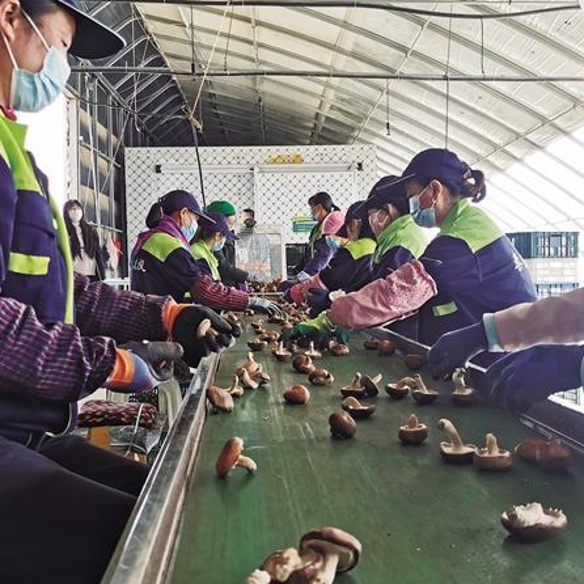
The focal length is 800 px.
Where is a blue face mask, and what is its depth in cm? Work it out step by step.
Location: (39, 81)
Opposite edges: (29, 111), (47, 42)
Apparent size = √((47 - 29)² + (111 - 42)²) = 71 px
Physical size ≈ 10.6 cm
Distance from the camera = focal length × physical size / apparent size = 800 × 10.6 / 71 = 119.4 cm
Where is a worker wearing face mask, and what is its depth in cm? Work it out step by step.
Location: (444, 265)
Opposite edges: (318, 335), (483, 176)
Apparent size = √((483 - 318)² + (335 - 176)²) = 229 px
Physical size ≈ 58.8 cm
Distance from the camera = focal length × physical size / apparent size = 800 × 58.8 / 229 = 205.4 cm
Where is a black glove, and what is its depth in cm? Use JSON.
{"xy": [534, 375], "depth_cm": 108.4}
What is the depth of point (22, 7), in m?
1.12
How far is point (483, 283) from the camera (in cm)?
198.4
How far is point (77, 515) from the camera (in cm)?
94.3
